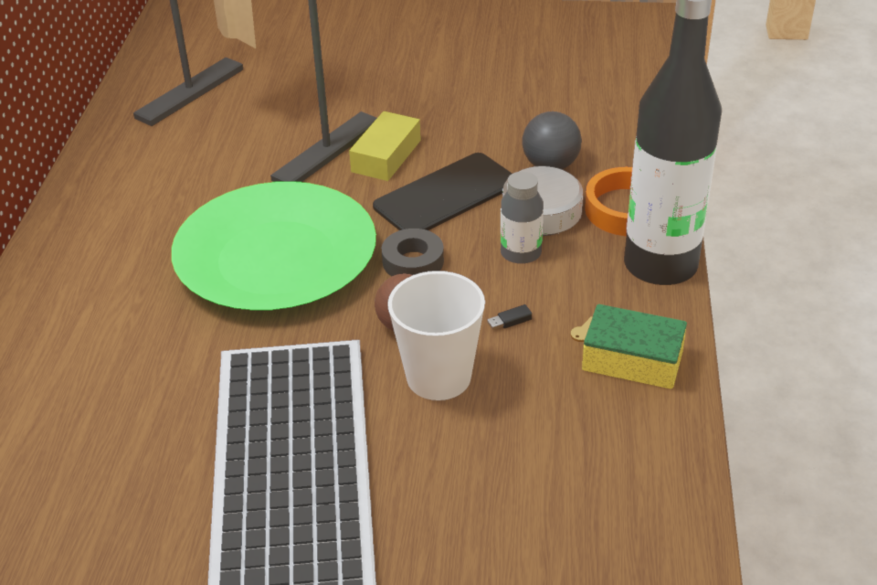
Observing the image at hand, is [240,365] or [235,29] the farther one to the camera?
[235,29]

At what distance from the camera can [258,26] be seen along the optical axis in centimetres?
163.9

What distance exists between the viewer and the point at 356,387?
1.099 metres

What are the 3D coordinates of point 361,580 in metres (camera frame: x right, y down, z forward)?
(-0.060, 0.223, 0.937)

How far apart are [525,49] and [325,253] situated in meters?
0.477

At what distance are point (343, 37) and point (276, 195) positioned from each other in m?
0.379

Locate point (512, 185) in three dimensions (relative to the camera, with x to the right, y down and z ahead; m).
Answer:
(0.074, -0.106, 1.199)

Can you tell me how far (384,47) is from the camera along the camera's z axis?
5.212 feet

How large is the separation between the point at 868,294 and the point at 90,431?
5.531ft

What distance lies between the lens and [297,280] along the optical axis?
1.230 meters

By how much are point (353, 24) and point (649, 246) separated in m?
0.635

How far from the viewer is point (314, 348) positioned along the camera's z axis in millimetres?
1134

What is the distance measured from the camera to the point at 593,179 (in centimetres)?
131.4

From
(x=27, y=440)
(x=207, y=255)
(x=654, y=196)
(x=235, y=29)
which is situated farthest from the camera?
(x=235, y=29)

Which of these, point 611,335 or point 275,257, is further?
point 275,257

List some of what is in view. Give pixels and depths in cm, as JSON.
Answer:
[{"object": "ball", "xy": [552, 140], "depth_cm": 132.2}, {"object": "phone", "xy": [443, 193], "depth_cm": 132.9}]

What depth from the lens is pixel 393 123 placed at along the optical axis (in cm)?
139.7

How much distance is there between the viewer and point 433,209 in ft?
4.287
